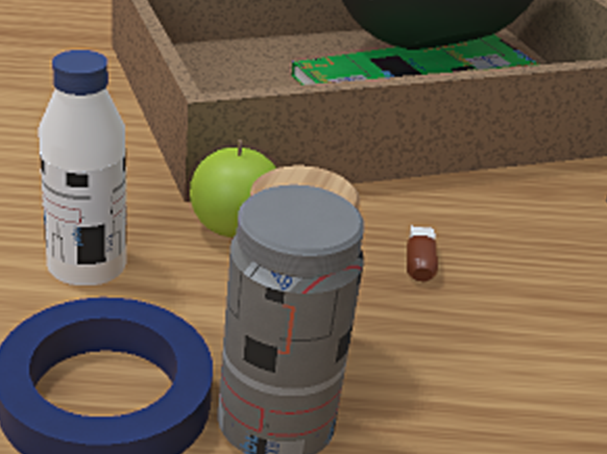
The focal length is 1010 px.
[INFO] farther from camera (the jar located at (288, 321) vs the spot at (585, 136)): the spot at (585, 136)
[INFO] the bottle located at (82, 171) depth estimate: 55.3 centimeters
[INFO] the spot at (46, 196) camera range: 57.2 centimeters
[INFO] estimated 3D distance, the bottle located at (82, 171) to the jar located at (288, 321): 17.8 centimeters
[INFO] the spot at (26, 175) camera range: 69.3 centimeters
[INFO] the spot at (505, 161) depth: 76.4 centimeters
[INFO] depth of the spot at (65, 357): 53.9 centimeters
[INFO] camera range to the spot at (357, 375): 55.7 centimeters
